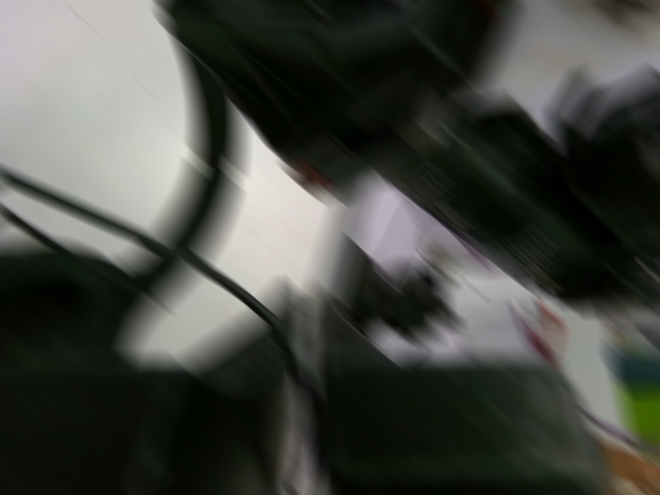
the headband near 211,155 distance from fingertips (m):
0.103
